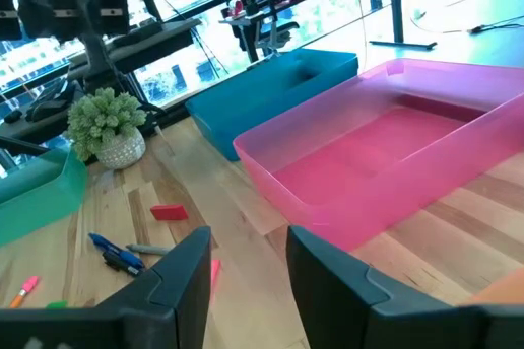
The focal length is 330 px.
[request] Suppose someone mistakenly exchanged the positions of the red eraser at (171, 212) and the pink eraser at (34, 279). Would the pink eraser at (34, 279) end up on the left or right of the red eraser at (171, 212) from this camera's view?
[reply] right
[request] If a laser dot intended for the black pen at (115, 262) fell on the pink eraser at (34, 279), would the dot be off to the left or right of where it should be?
[reply] left
[request] Is the blue pen at (101, 242) in the direction the gripper goes when it moves left in the camera image?
[reply] yes
[request] Suppose the image were accidentally flipped left-to-right. On which side of centre would the red eraser at (171, 212) then be, left or right?
[reply] right
[request] Does a leftward nudge carry the blue pen at (101, 242) toward the centre or away from the centre of the image?
[reply] away from the centre
